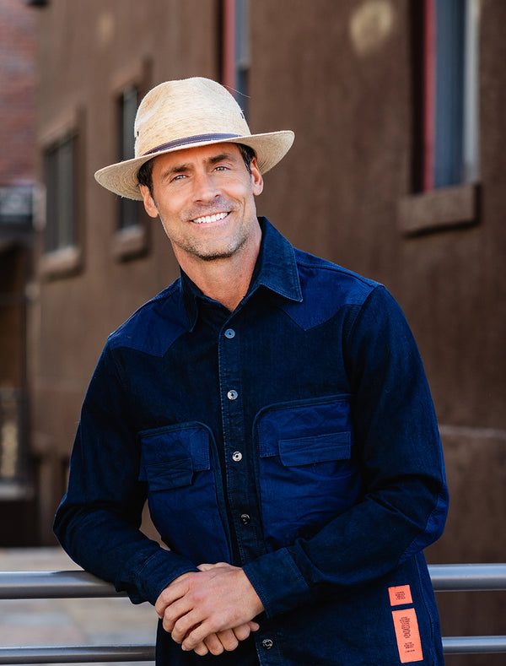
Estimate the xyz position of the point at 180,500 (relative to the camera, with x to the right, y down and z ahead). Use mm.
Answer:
(-164, 376, 2465)

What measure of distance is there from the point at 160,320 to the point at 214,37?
868 cm

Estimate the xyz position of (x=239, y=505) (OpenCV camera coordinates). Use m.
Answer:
(-0.03, 0.38, 2.39)

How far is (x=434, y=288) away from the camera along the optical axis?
675 cm

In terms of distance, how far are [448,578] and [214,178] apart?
3.71 feet

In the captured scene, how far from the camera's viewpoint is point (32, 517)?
17.5 metres

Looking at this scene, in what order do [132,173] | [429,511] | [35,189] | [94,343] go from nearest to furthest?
[429,511]
[132,173]
[94,343]
[35,189]

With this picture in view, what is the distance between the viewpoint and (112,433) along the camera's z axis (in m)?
2.59

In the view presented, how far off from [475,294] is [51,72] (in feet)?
40.9

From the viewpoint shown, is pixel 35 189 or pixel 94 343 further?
pixel 35 189

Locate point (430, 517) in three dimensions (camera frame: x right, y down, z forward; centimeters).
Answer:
(38, 39, 232)

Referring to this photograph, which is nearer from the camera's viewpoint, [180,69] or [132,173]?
[132,173]

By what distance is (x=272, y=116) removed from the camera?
927cm

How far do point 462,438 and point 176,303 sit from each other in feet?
13.2

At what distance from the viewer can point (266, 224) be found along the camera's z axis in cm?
267

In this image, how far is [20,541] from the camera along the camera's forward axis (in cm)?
1802

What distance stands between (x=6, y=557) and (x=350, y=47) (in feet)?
24.2

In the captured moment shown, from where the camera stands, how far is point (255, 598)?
2.29m

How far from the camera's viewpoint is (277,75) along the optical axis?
917cm

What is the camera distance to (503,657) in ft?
19.2

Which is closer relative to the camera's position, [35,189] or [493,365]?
[493,365]

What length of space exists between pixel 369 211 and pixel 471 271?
1.42 metres

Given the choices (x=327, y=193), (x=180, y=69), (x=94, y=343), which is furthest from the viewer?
(x=94, y=343)
